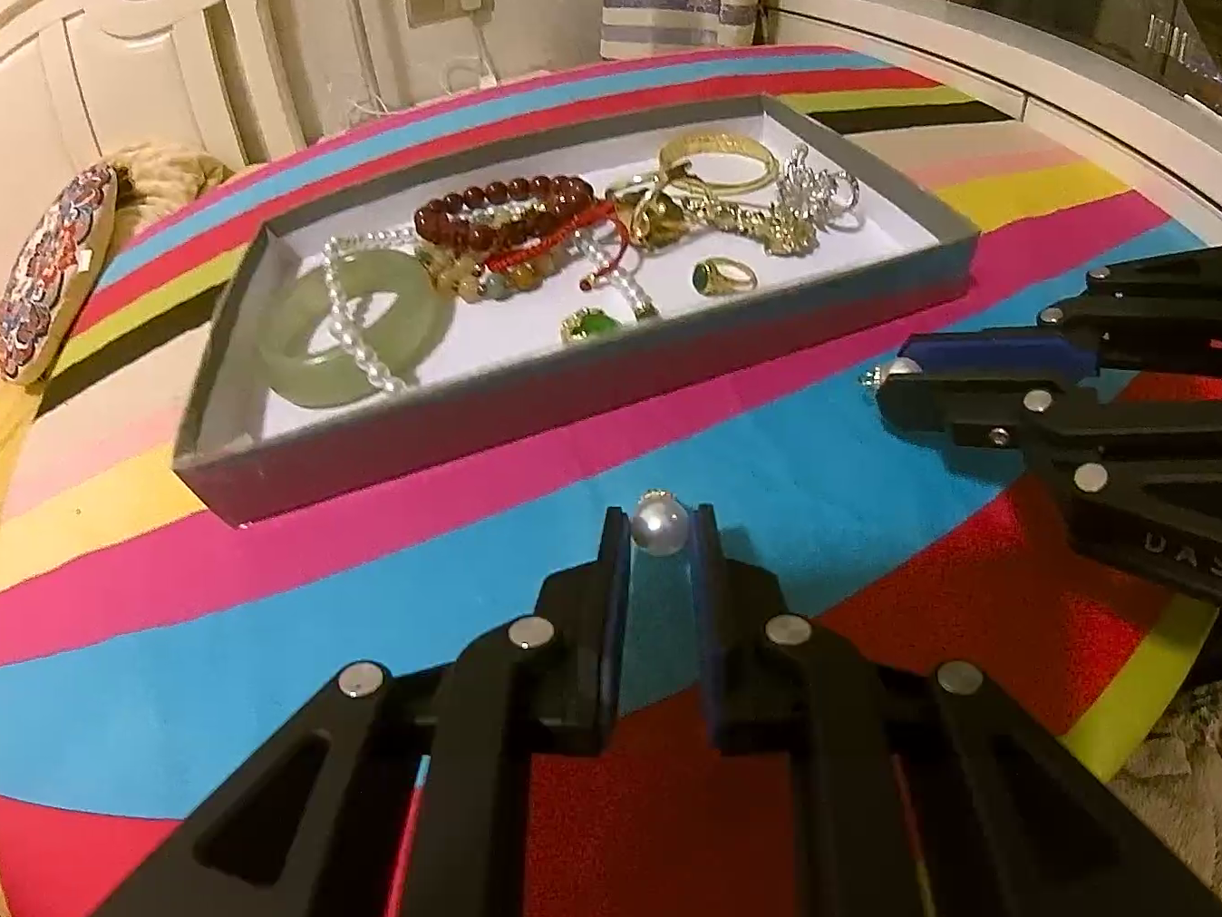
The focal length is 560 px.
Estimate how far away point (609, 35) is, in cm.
81.0
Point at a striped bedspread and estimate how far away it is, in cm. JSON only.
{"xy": [318, 608], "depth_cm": 12.8}
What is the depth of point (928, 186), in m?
0.283
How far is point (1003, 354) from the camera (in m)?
0.133
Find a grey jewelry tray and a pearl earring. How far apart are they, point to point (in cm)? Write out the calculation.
Grey jewelry tray: pixel (571, 407), depth ~ 16.6 cm
Pearl earring: pixel (661, 523), depth ~ 12.5 cm
Difference in the image plane ~ 3.7 cm
Depth difference = 16.6 - 12.5 = 4.1 cm
Distance = sqrt(difference in the image plane**2 + depth difference**2) = sqrt(3.7**2 + 4.1**2) = 5.5 cm
